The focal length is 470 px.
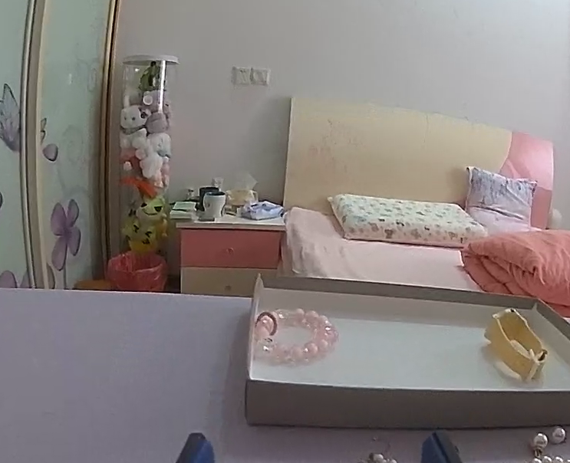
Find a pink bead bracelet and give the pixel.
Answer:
(297,336)

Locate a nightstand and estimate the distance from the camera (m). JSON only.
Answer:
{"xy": [230, 247], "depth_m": 1.986}

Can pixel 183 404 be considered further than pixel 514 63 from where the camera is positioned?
No

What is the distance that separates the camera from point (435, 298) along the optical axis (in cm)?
47.9

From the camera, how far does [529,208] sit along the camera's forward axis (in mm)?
2228

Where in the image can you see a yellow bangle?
(515, 346)

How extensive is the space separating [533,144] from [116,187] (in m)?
2.14

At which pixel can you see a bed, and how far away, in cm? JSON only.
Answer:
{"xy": [424, 264], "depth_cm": 164.3}

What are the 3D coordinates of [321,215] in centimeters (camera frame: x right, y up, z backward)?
(16.4, 7.4, -217.4)

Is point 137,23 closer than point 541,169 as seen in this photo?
Yes

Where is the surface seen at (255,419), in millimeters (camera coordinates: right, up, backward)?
(-20, -118, -282)

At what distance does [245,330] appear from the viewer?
42.0cm

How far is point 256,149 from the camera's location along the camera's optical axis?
224.8 cm

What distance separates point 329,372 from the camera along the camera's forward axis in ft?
1.16

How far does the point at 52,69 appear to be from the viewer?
1.42m

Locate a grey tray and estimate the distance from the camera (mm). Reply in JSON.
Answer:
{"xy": [437, 405], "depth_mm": 280}

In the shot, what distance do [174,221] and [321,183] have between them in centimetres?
70.5

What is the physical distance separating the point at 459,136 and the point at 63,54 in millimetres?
1831

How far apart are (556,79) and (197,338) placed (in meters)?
2.65

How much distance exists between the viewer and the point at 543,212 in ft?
7.54

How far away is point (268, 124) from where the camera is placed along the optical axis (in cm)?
222.5
